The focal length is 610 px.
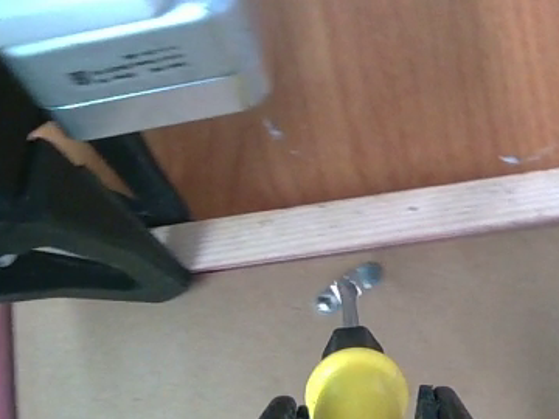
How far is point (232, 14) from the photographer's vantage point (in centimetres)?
9.7

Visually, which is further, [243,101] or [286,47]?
[286,47]

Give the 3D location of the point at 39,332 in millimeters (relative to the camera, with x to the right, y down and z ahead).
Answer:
(-83, 43, 222)

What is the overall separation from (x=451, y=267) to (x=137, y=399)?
114 mm

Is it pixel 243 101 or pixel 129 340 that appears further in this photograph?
pixel 129 340

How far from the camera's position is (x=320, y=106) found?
0.216 meters

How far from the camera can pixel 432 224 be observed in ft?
0.642

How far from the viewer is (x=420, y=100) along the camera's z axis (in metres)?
0.208

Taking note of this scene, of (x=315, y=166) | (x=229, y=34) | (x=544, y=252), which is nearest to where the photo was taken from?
(x=229, y=34)

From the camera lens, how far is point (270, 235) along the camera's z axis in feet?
0.675

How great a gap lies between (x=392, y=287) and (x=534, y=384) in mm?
54

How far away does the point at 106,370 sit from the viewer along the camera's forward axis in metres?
0.214

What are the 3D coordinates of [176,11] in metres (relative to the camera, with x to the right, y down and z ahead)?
(-0.016, -0.031, 0.097)

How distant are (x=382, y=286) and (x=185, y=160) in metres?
0.084

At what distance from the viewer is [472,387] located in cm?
18.7

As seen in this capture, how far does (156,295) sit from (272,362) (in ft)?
0.143

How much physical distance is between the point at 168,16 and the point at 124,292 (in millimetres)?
116

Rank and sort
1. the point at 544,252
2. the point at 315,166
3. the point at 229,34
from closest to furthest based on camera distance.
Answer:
the point at 229,34 → the point at 544,252 → the point at 315,166

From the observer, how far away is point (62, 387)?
217 mm

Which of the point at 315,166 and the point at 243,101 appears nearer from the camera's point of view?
the point at 243,101

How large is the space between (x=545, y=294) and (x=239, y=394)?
0.105 meters

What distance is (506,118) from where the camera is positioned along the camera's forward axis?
0.201m

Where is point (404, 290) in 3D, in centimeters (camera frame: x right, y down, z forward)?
(4.1, 2.7, 19.8)
